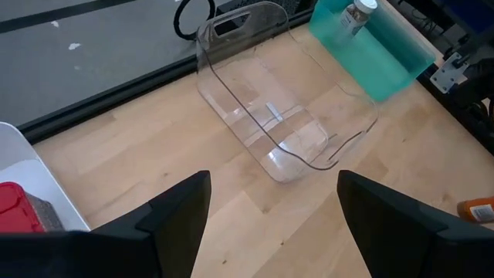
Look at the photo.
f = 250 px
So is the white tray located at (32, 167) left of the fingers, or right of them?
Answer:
Left
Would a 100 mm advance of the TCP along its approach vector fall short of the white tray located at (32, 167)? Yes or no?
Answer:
Yes
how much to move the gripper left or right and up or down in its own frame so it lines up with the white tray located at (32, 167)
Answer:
Left 273 mm; down 76 mm
